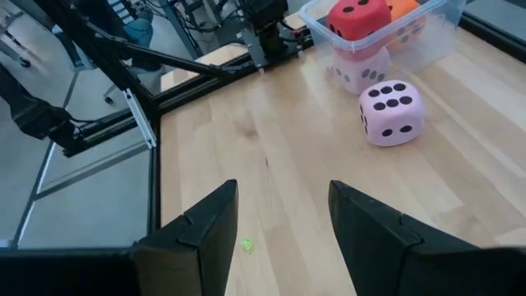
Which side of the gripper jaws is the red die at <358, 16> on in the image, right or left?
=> Right.
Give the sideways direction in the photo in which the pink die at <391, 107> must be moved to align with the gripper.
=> Left.
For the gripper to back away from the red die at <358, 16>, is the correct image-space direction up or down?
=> Down.
